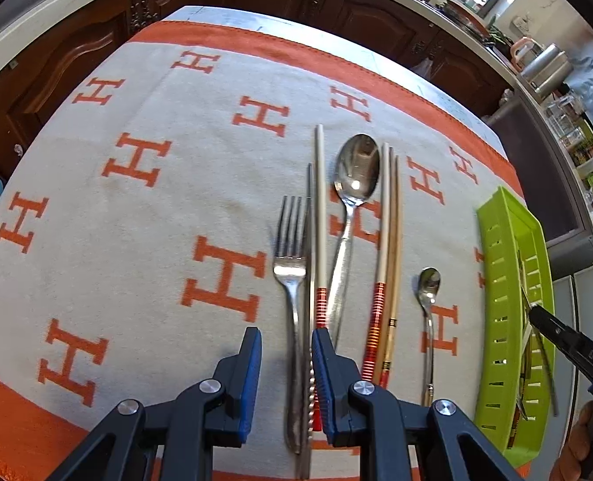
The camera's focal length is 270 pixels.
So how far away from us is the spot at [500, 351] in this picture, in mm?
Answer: 181 millimetres
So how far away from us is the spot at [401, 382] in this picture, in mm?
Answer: 166 millimetres
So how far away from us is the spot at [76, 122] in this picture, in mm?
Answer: 167 millimetres
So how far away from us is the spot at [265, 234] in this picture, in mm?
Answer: 178 millimetres
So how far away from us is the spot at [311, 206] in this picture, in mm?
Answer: 197 millimetres
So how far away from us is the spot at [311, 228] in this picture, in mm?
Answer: 190 millimetres
